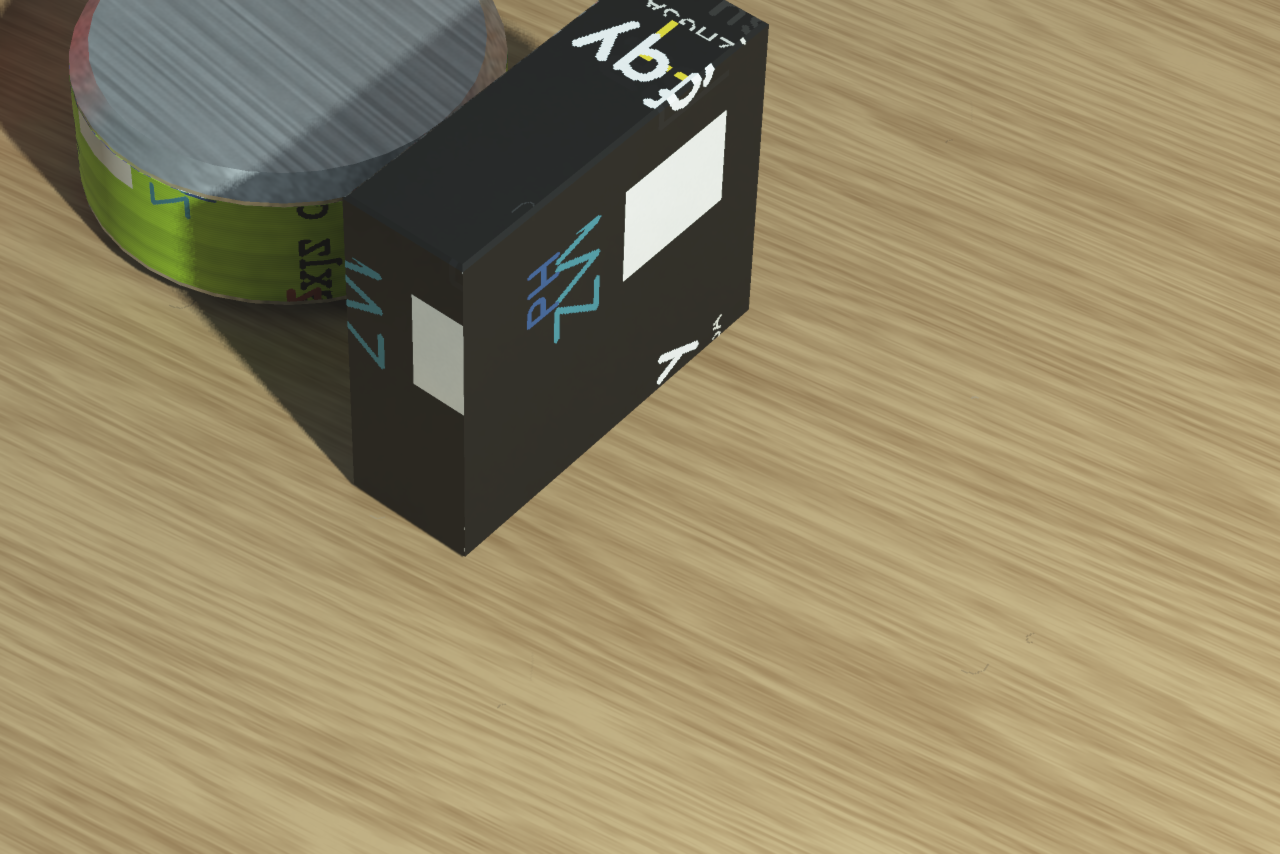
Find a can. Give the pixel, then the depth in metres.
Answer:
(260,126), 0.714 metres

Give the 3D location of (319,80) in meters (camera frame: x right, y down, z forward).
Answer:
(-0.061, -0.066, 0.724)

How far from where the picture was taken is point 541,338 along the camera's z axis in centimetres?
66.9

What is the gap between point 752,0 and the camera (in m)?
0.796

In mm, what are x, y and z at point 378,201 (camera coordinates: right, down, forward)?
(-45, -38, 644)

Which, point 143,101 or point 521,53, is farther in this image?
point 521,53

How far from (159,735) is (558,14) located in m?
0.204

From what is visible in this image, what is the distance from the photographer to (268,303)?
0.726 meters

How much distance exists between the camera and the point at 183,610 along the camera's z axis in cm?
67.9

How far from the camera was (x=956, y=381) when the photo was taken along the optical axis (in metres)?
0.723

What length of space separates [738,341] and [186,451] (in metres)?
0.108

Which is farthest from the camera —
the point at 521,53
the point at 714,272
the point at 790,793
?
the point at 521,53

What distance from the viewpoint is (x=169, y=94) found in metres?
0.720

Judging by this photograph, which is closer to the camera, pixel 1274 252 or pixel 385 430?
pixel 385 430

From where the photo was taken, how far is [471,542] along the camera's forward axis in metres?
0.687

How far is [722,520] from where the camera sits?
697 millimetres

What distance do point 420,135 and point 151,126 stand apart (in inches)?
2.00

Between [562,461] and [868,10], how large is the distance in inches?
5.79
